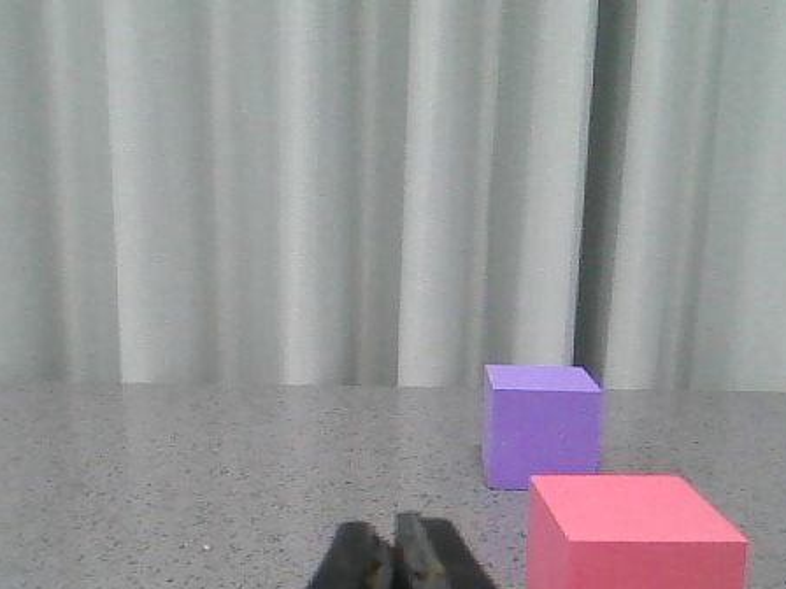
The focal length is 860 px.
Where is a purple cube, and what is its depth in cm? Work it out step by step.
Position in the image: (543, 411)
Edge pixels: (485, 426), (599, 429)
Apparent size = sqrt((599 - 485)^2 + (429 - 426)^2) = 114 px
Physical size ≈ 6.4 cm
Distance from the camera = focal length * physical size / apparent size = 860 * 6.4 / 114 = 48.3 cm
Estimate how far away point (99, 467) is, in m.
0.523
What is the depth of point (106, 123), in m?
0.691
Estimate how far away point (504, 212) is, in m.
0.717
